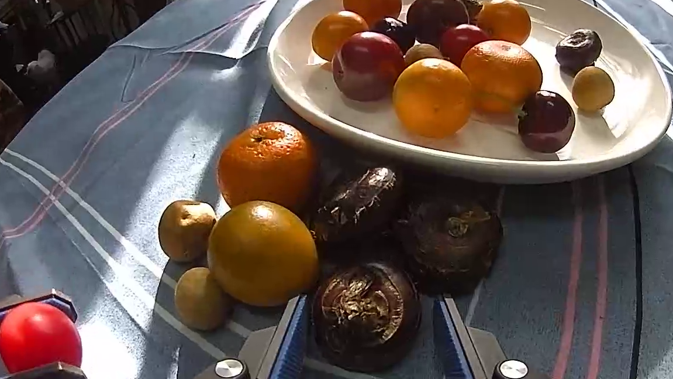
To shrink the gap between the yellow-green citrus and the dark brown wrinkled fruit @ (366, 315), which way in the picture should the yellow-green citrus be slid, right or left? right
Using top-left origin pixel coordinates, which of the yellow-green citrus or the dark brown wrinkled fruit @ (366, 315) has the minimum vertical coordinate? the yellow-green citrus
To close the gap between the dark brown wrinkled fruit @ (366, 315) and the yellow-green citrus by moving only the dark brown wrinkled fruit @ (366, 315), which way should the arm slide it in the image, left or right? left
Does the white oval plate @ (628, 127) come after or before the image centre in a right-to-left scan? before
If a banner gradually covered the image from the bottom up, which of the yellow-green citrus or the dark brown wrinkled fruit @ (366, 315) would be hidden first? the dark brown wrinkled fruit
